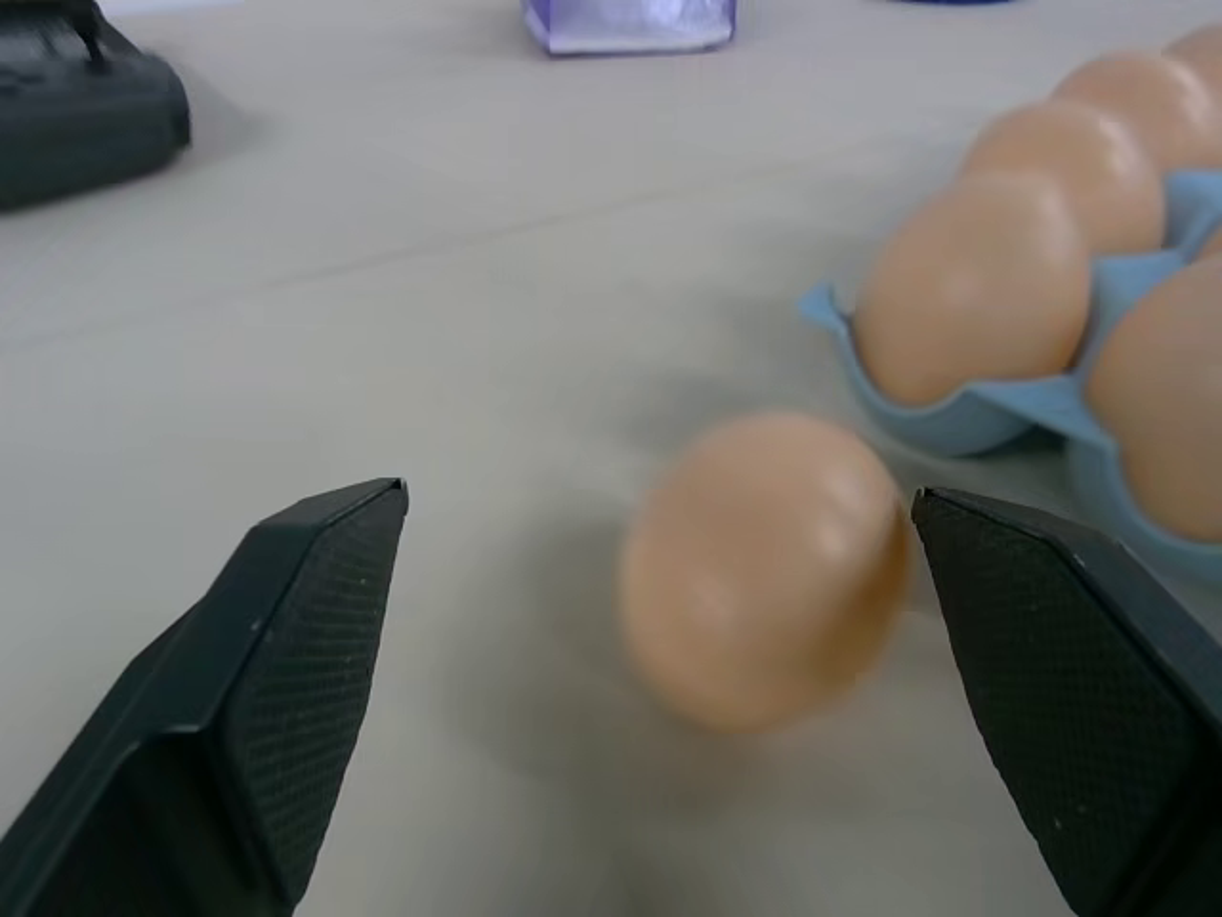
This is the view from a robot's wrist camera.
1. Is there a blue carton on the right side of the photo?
Yes, there is.
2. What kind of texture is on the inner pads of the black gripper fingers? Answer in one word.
Ridged
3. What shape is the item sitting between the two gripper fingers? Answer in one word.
Oval
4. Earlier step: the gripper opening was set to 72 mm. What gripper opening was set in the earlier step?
The gripper opening was set to 72 mm.
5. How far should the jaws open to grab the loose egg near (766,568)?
around 44 millimeters
